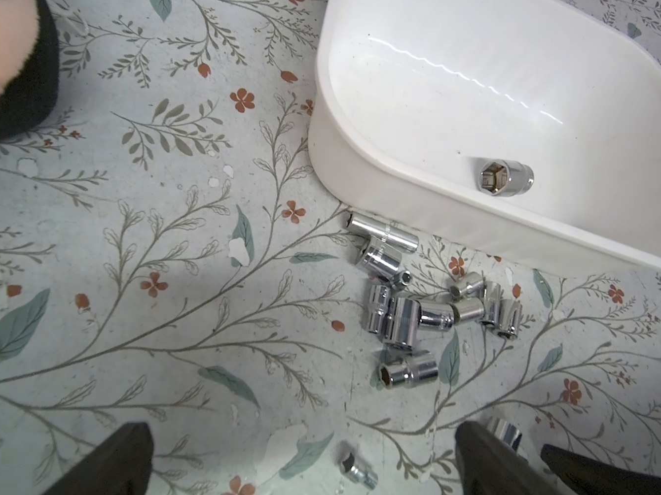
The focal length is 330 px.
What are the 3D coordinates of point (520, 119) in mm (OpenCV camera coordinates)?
(149, -95, 273)

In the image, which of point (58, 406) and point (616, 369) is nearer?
point (58, 406)

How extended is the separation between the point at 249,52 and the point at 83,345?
0.634 feet

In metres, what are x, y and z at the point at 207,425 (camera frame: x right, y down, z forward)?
(-0.058, 0.079, 0.153)

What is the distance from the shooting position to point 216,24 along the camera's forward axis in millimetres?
223

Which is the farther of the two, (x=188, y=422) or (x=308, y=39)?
(x=308, y=39)

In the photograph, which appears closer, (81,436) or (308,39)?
(81,436)

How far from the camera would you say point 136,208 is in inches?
6.81

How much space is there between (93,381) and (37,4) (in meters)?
0.156

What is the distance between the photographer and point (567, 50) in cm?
25.1

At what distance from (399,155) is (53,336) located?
0.216 metres

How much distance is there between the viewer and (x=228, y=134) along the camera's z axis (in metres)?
0.201

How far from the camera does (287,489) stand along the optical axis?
0.155 metres

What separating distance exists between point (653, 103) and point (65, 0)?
1.325ft

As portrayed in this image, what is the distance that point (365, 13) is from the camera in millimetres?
238

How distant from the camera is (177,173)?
0.185m

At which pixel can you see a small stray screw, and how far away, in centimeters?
(354,466), 16.5 centimeters

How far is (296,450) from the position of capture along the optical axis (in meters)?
0.161
